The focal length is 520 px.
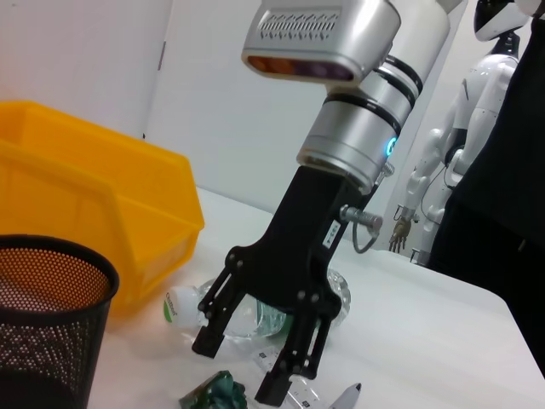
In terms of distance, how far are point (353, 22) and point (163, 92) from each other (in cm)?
58.2

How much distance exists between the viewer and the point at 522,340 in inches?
24.66

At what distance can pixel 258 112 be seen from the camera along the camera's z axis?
2.603 ft

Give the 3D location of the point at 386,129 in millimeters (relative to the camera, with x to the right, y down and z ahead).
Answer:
(77, -50, 335)

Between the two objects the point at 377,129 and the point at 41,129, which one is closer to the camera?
the point at 377,129

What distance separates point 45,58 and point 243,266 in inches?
14.03

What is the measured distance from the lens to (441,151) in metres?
2.14

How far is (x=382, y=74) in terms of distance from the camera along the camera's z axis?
0.33 metres

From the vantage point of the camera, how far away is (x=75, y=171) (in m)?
0.39

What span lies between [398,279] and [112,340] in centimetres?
41.6

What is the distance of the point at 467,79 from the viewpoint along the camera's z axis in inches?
76.10

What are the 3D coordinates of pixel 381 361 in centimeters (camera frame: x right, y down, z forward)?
(10.7, 14.5, 48.6)

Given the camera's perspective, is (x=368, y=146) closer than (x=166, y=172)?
Yes

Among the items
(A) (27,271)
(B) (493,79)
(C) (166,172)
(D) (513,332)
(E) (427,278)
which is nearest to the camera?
(A) (27,271)

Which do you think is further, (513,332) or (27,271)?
(513,332)

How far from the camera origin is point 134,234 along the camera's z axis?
1.701 ft

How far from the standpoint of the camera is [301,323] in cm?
30.9

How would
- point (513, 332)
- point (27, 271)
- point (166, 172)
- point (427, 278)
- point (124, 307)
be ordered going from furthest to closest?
point (427, 278)
point (513, 332)
point (166, 172)
point (124, 307)
point (27, 271)

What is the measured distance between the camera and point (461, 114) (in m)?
1.95

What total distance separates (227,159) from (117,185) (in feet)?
1.04

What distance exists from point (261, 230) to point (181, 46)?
0.31 meters

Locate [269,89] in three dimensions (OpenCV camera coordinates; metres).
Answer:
(0.005, -0.177, 0.782)

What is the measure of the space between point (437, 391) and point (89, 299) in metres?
0.32
